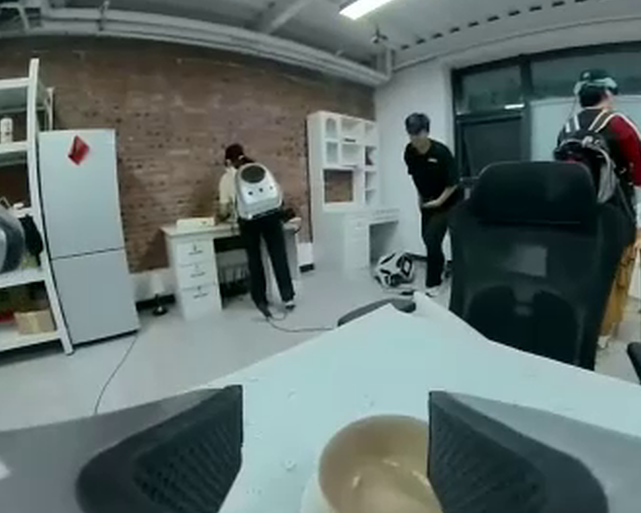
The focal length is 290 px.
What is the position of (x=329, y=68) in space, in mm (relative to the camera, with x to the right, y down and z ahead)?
(87, -2179, 3044)

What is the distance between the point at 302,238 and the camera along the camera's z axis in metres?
3.45

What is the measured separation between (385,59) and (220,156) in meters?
2.46

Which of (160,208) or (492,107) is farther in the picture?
(492,107)

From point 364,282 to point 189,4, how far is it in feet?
10.62

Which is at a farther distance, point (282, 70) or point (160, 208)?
point (282, 70)

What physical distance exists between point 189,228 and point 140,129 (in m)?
1.03

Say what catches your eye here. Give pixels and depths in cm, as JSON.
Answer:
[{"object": "bowl", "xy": [381, 478], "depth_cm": 21.0}]

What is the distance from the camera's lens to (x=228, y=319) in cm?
232.0

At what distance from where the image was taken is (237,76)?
267.1 cm

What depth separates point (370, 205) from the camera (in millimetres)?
3806

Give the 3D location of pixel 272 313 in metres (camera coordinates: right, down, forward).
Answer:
(-0.398, 0.479, 2.409)

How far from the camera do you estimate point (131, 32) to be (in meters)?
1.81

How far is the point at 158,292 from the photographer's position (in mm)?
2466

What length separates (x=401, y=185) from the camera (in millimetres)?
3660

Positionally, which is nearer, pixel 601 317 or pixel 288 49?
pixel 601 317

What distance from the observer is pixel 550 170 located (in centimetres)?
63.1

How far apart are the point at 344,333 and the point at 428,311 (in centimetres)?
39.1
